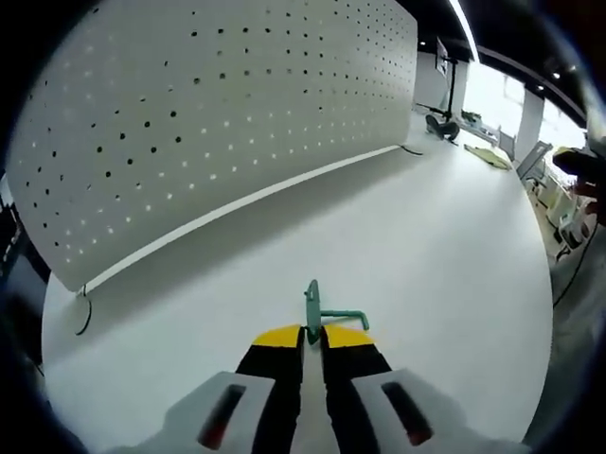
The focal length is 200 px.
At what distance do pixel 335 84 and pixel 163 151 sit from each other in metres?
0.227

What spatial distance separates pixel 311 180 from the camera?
11.10 inches

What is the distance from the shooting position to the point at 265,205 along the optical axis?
0.234 meters

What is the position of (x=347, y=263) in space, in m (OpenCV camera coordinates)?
(0.035, 0.027, 0.171)

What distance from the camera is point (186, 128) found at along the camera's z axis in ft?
0.460

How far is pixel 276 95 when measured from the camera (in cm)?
18.0

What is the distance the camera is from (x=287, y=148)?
0.233 meters

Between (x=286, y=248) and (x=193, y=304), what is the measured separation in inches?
3.82

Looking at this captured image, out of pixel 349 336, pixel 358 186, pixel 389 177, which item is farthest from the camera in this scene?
pixel 389 177

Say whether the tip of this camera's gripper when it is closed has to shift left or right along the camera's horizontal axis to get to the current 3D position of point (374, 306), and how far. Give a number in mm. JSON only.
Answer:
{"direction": "right", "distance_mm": 53}

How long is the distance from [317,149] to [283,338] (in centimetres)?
24.9

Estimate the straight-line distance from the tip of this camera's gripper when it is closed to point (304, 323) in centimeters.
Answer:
1.5

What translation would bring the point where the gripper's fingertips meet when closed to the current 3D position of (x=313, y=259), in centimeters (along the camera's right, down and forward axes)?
(0.8, -2.6, 5.0)

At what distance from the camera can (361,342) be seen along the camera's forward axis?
0.079m

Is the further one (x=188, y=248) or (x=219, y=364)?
(x=188, y=248)

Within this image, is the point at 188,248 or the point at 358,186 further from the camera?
the point at 358,186

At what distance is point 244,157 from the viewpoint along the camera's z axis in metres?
0.202

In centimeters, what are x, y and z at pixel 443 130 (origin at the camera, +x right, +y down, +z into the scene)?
(55.4, -41.3, 60.2)

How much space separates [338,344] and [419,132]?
0.831m

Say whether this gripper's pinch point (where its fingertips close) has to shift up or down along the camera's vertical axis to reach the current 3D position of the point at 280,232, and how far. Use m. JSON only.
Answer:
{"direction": "up", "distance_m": 0.050}

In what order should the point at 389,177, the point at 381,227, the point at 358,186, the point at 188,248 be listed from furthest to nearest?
1. the point at 389,177
2. the point at 358,186
3. the point at 381,227
4. the point at 188,248

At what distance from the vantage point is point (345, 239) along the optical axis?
7.56 inches

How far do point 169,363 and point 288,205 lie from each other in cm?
20.3

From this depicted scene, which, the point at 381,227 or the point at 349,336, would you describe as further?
the point at 381,227

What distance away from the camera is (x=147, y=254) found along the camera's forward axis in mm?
169

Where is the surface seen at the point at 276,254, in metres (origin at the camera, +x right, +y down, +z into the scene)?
(-0.029, 0.021, 0.177)

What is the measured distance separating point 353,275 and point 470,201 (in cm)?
27.7
